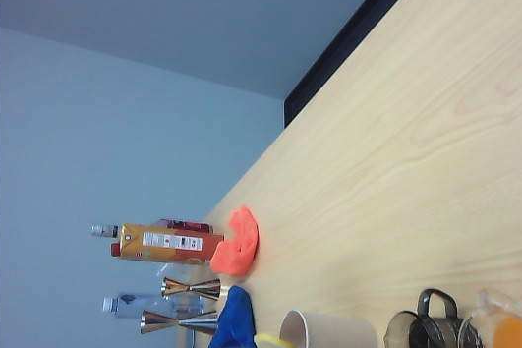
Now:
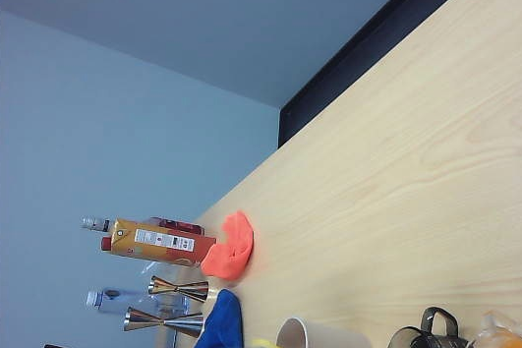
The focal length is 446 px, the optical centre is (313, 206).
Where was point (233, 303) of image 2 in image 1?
[243, 298]
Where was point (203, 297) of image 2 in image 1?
[216, 294]
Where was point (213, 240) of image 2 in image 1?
[221, 237]
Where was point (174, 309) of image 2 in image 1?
[190, 308]
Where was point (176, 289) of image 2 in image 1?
[188, 289]
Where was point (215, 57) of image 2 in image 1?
[214, 54]
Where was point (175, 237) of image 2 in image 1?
[183, 237]
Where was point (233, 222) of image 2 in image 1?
[238, 218]
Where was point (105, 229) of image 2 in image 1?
[114, 235]
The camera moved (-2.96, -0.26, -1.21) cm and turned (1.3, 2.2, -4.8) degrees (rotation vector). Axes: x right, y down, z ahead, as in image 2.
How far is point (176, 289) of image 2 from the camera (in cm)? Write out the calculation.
In image 1: (188, 289)
Lens distortion: small
With the camera's turn undone = (188, 289) rotated by (-1.3, -2.2, 4.8) degrees = (162, 289)
Shift in x = 162 - 176 = -14 px
Pixels from centre = 162 - 313 = -151 px
Depth = (focal length * move right - pixels from centre * move ahead) / shift = (446 * (-2.96) - (-151) * (-1.21)) / (-14) = (-1320.16 - 182.71) / (-14) = -1502.87 / (-14) = 107.3 cm
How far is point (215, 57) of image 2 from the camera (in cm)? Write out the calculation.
In image 1: (214, 54)
Lens distortion: small
With the camera's turn undone = (214, 54) rotated by (-1.3, -2.2, 4.8) degrees = (209, 55)
Shift in x = 209 - 215 = -6 px, too small to triangulate
Depth by eye ~ 234.7 cm
